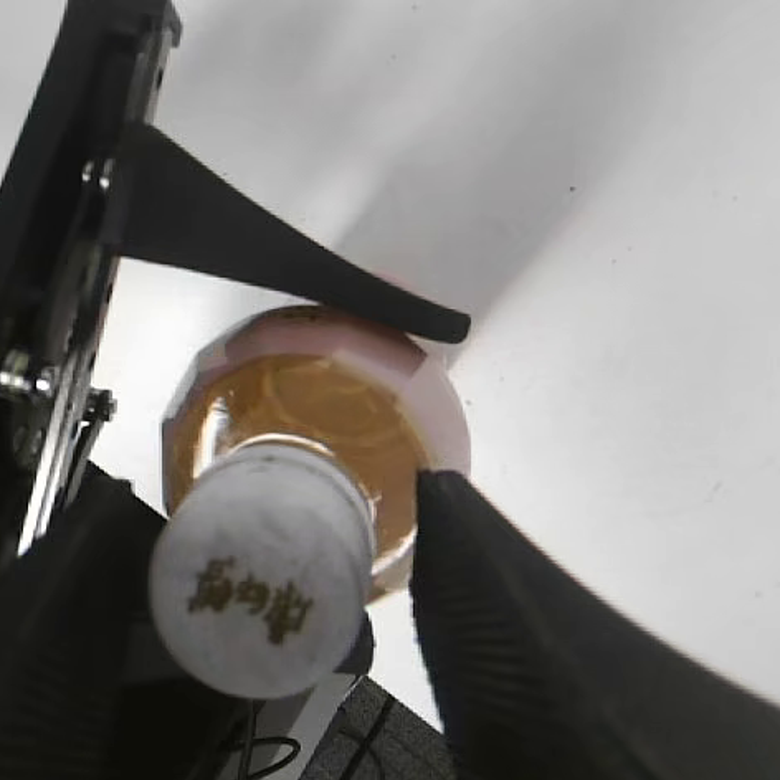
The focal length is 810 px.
Along the image's vertical axis, the cap at (x=263, y=557) is displaced from the bottle in this direction: down.
Answer: to be horizontally centred in the photo, the cap at (x=263, y=557) moves right.
